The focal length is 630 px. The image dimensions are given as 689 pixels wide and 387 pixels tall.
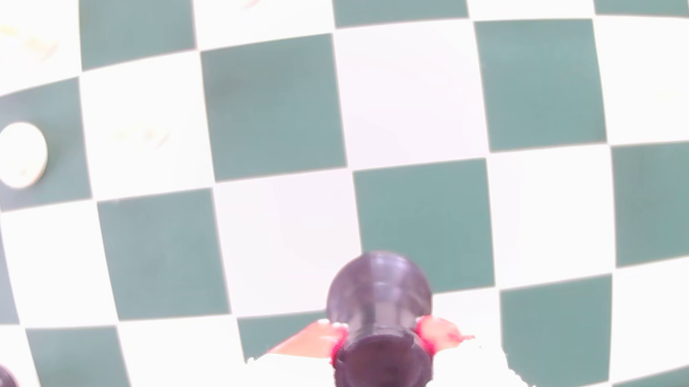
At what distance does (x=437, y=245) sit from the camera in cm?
16.9

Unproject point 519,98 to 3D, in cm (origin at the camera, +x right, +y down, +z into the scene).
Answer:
(4.8, -2.6, 16.4)

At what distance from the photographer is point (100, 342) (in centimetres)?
17.4

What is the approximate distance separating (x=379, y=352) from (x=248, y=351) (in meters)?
0.088

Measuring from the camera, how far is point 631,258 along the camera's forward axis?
6.69 inches

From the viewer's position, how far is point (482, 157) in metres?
0.166

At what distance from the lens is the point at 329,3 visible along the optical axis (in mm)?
161

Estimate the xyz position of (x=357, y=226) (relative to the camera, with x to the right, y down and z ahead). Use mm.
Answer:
(3, 9, 169)

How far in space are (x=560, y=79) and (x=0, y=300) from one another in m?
0.187

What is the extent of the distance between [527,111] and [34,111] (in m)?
0.144

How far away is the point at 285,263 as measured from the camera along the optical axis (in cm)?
17.0

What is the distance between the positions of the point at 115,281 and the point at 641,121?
0.162 m

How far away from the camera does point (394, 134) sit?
0.544ft

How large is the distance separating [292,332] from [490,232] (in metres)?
0.062

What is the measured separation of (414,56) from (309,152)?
1.50 inches

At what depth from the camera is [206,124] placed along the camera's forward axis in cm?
16.6

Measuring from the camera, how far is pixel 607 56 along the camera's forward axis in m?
0.162

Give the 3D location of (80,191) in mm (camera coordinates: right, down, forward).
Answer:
(-78, -1, 168)
